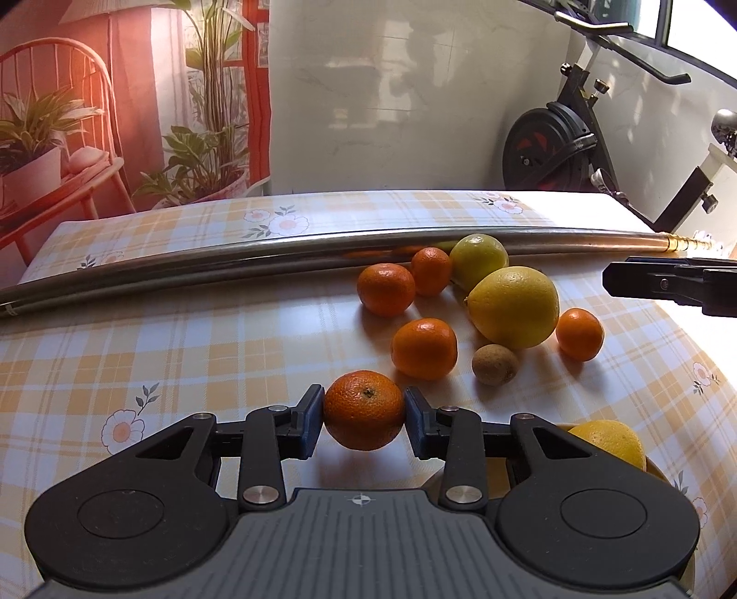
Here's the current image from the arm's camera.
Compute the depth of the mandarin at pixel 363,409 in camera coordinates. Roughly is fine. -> 126 mm
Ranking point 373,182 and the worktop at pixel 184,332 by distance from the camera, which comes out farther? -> Point 373,182
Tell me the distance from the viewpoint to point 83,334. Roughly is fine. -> 198 mm
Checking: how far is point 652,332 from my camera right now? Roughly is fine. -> 246 mm
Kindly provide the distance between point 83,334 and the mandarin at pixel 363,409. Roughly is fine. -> 225 mm
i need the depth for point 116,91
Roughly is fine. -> 472 mm
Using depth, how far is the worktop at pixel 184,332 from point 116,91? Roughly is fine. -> 674 mm
